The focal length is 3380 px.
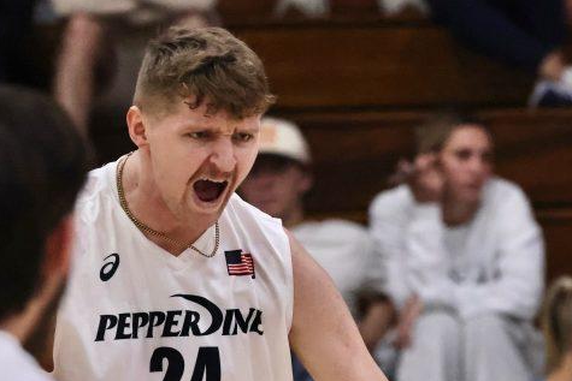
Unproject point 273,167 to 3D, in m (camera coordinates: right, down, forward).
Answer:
(-0.05, -0.10, 15.26)

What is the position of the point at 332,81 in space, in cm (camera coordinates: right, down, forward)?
(25, -58, 1802)

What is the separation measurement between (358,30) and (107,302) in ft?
32.4

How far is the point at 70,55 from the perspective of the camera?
1661 cm

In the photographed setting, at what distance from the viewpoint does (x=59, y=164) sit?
4.83m

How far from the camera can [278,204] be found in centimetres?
1511

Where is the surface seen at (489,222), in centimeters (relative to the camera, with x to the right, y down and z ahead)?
(93, 15, 1539)

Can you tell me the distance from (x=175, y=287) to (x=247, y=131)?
476 millimetres

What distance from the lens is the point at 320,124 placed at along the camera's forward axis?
1731 centimetres

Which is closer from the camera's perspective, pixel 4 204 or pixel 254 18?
pixel 4 204

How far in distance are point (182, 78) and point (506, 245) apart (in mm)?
7354

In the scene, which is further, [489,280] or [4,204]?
[489,280]

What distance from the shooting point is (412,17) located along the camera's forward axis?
18160 millimetres

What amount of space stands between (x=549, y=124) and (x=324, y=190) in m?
1.20

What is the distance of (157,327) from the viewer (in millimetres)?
8265

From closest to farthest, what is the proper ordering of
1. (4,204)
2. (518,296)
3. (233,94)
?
(4,204) → (233,94) → (518,296)

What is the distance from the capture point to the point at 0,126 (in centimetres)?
479

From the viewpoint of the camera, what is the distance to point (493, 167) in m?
16.8

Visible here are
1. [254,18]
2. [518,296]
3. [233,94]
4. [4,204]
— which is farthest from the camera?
[254,18]

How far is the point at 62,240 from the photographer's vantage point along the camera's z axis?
16.0ft

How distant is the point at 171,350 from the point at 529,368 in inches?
270

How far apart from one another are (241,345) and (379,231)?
7317 mm
